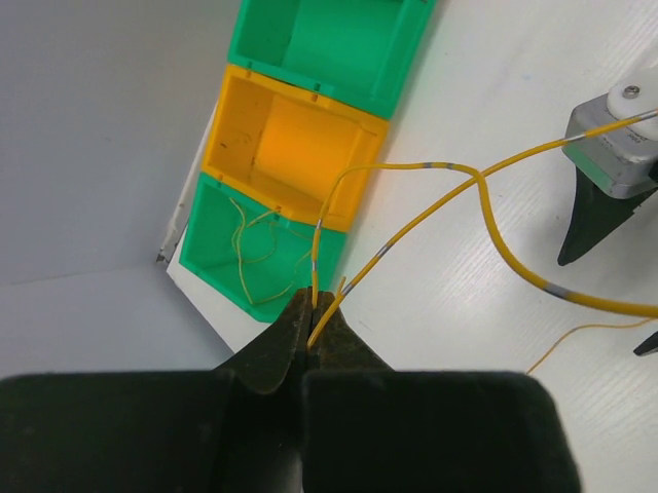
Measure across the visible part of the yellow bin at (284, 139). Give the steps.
True size ≈ 11.8 cm
Opposite edges: (266, 205), (310, 91)
Size in pixels = √((310 - 266)² + (205 - 91)²) = 122 px
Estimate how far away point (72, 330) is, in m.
0.480
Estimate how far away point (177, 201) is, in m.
0.610
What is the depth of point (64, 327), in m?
0.476
